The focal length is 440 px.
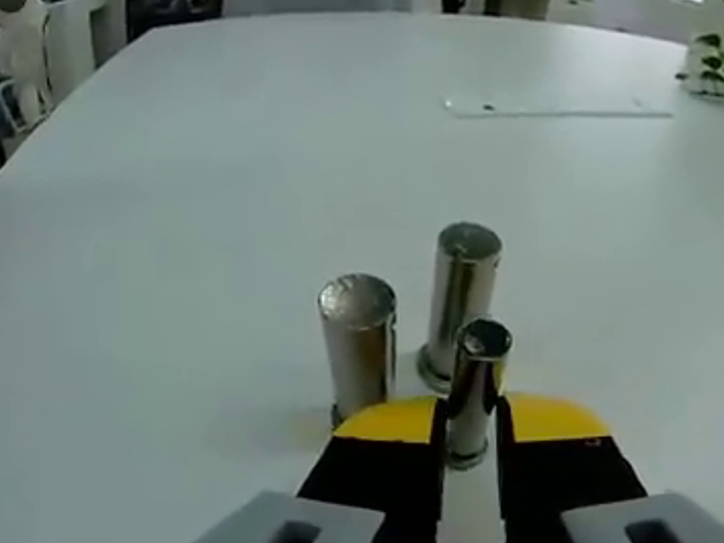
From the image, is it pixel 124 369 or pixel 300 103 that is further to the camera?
pixel 300 103

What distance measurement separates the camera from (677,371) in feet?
0.505

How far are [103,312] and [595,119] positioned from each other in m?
0.443

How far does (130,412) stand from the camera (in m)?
0.152

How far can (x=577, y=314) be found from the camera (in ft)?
0.609

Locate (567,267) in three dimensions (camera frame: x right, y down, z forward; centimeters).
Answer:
(10.7, 0.0, 21.0)

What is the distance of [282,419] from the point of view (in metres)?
0.154

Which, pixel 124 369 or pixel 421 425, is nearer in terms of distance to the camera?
pixel 421 425

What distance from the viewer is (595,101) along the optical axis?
41.2cm

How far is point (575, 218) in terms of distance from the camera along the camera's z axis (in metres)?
0.244

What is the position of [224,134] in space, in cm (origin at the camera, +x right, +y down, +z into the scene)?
(-11.6, -10.6, 33.0)

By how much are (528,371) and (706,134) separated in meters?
0.433

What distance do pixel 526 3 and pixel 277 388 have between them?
11.343 ft

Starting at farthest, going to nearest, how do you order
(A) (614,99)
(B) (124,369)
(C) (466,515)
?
1. (A) (614,99)
2. (B) (124,369)
3. (C) (466,515)

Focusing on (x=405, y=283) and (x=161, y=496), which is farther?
(x=405, y=283)

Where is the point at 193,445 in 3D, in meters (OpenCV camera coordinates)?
(-0.065, 0.065, 0.144)

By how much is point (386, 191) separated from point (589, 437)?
207 millimetres

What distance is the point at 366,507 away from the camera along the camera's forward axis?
0.233 feet

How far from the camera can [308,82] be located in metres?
0.424

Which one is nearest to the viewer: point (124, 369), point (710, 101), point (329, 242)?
point (124, 369)

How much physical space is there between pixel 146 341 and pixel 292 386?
0.073 metres

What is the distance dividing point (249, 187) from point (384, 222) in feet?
0.308

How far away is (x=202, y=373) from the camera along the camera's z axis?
16.8cm
